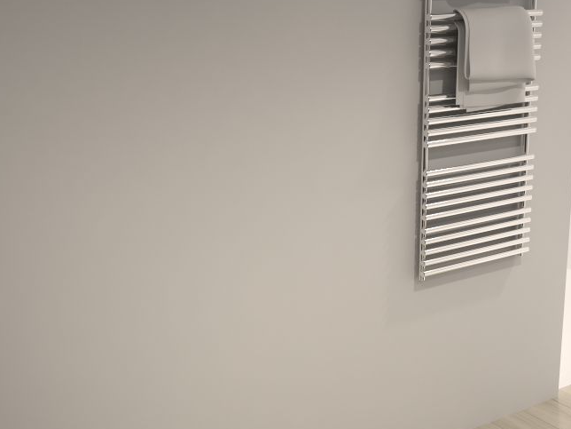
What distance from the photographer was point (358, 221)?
2365 mm

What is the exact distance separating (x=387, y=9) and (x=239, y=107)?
21.6 inches

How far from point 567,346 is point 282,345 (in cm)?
175

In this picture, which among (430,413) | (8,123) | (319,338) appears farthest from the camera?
(430,413)

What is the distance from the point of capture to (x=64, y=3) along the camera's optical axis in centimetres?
176

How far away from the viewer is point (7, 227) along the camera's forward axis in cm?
179

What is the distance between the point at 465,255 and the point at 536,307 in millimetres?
499

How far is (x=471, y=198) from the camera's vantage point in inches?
100

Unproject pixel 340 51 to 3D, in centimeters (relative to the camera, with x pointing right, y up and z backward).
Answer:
(15, 45, -221)

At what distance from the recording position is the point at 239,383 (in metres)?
2.25

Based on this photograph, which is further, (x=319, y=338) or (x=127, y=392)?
(x=319, y=338)

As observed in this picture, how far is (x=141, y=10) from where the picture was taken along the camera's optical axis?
187 cm

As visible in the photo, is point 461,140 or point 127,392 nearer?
point 127,392

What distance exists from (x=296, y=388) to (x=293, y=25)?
3.47 feet

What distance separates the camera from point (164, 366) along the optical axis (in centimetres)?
210

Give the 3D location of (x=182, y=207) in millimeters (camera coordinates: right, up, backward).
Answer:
(-269, 19, -2033)

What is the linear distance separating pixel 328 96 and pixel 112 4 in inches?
26.6

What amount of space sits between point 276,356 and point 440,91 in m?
0.95

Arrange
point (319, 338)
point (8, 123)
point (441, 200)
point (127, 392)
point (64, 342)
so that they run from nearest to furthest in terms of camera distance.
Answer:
point (8, 123)
point (64, 342)
point (127, 392)
point (319, 338)
point (441, 200)

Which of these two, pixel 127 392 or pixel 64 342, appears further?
pixel 127 392

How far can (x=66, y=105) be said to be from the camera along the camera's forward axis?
1.81 m

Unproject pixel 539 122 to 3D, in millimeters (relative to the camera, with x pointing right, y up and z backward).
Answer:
(853, 311, -2707)

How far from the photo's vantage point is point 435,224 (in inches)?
100
